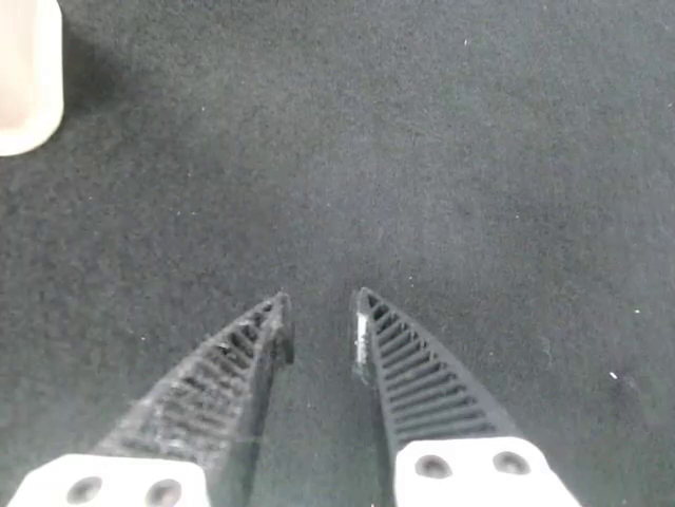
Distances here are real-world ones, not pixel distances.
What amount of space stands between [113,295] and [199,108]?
7.5cm

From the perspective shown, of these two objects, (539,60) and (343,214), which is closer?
(343,214)

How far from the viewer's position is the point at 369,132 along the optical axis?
0.192 m

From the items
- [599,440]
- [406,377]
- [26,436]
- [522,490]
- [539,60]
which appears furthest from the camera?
[539,60]

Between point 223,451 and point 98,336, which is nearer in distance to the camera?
point 223,451

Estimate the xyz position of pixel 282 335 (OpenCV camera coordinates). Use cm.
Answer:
(-1.2, 2.2, 12.0)

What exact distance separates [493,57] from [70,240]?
0.607 feet

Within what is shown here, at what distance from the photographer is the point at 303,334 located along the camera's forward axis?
0.554ft

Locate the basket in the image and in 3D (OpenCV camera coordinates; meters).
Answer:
(26, 74), at (-0.100, -0.057, 0.158)

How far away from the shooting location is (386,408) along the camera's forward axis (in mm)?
94

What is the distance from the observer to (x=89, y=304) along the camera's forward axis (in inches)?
6.25

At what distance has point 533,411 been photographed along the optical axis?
177 mm

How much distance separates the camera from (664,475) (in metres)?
0.180

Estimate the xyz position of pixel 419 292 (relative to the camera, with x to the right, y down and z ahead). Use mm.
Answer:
(33, 17, 180)

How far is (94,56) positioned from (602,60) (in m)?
0.218

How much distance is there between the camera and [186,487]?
2.90 inches

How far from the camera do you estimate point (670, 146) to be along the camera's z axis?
21.7cm

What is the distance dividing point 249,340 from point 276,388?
0.188ft
